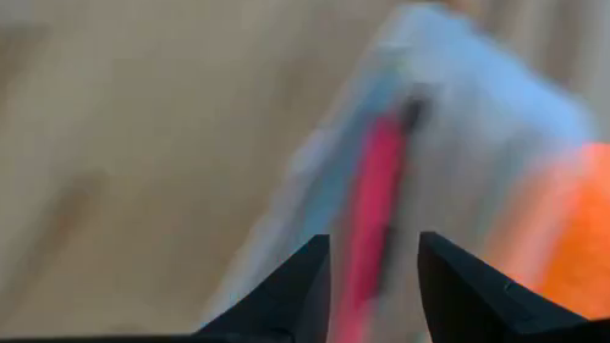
Question: Find the distance between the pink pen and the camera. Measure in cm.
Answer: 22.1

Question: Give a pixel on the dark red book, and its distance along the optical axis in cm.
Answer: Not visible.

